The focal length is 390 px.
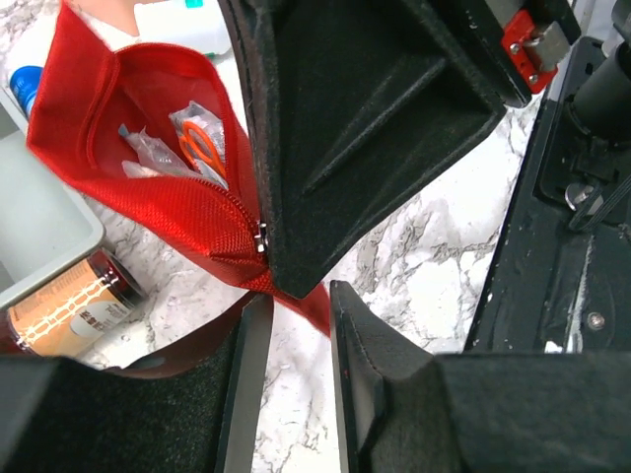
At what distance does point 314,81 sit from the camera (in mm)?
92

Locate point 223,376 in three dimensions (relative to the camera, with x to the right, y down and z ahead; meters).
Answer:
(-0.017, 0.024, 0.069)

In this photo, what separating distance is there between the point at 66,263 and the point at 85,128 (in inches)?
4.60

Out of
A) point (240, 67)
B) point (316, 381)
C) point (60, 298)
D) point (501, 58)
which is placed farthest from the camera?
point (316, 381)

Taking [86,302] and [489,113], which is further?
[86,302]

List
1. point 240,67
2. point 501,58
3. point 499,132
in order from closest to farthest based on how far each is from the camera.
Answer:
point 501,58 → point 240,67 → point 499,132

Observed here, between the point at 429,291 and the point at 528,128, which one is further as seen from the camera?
the point at 528,128

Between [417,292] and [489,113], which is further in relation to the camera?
[417,292]

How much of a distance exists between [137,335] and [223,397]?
21.3 centimetres

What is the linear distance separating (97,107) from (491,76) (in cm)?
14.5

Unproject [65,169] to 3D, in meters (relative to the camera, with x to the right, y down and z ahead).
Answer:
(-0.085, -0.024, 0.128)

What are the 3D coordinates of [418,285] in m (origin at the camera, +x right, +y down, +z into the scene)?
(0.071, 0.031, 0.278)

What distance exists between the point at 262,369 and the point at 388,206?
2.38 inches

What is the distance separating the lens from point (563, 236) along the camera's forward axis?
11.78 inches

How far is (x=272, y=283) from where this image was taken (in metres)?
0.124

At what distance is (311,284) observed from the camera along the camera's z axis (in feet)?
0.405

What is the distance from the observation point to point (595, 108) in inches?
12.24

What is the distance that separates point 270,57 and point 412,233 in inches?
9.06

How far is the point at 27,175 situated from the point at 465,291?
338mm

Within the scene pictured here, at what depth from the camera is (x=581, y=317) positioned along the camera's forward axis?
27.3 cm

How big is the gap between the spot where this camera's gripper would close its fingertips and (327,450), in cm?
13.9

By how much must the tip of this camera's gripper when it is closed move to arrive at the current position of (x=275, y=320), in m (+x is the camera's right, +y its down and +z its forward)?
(-0.022, 0.035, 0.113)

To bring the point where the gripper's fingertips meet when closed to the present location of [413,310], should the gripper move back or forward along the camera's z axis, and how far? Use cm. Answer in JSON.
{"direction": "forward", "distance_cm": 12.1}

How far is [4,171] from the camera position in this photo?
29.0 centimetres

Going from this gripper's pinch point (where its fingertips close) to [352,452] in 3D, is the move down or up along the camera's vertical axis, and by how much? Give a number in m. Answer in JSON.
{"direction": "down", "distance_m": 0.019}

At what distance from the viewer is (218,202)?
0.113 m

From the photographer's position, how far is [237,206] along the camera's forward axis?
11.6 centimetres
